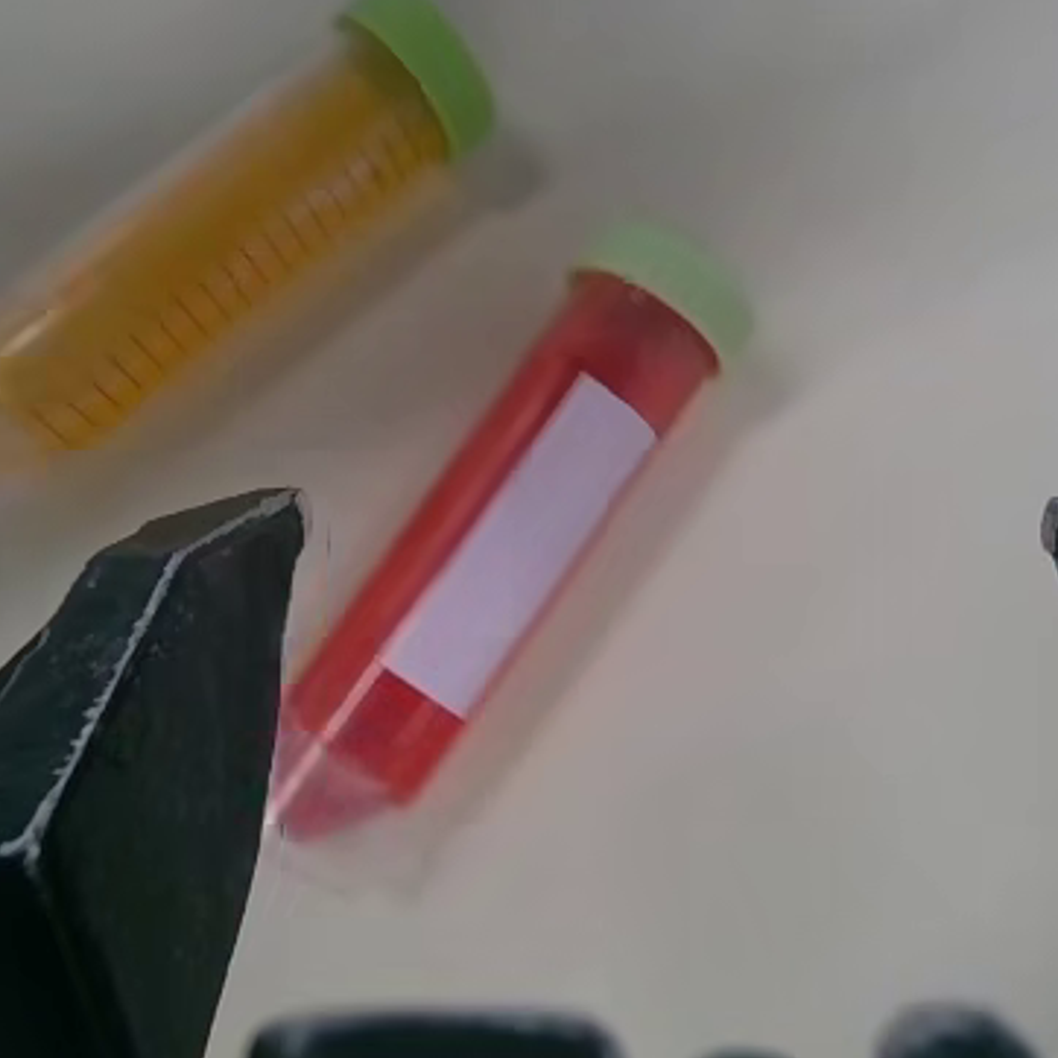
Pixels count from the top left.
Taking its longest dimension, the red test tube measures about 4.8 in.
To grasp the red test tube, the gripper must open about 1.1 in.
